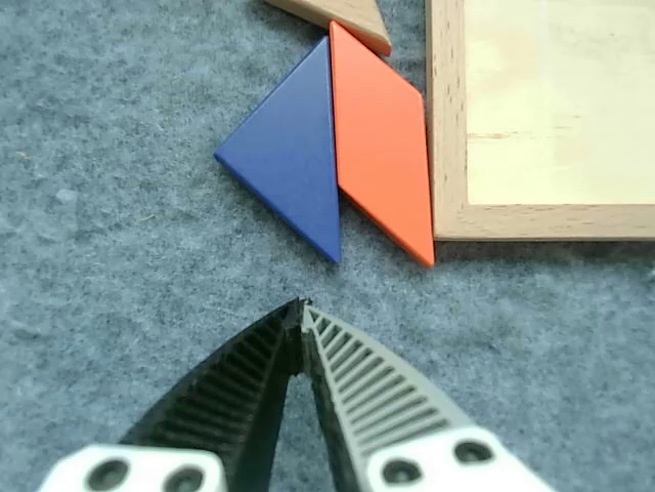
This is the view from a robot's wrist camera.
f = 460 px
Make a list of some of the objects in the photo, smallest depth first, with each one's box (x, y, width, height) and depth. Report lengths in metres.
- blue triangle block: [215, 37, 126, 224]; 0.127 m
- red parallelogram block: [331, 22, 104, 244]; 0.128 m
- wooden tray: [426, 0, 229, 240]; 0.133 m

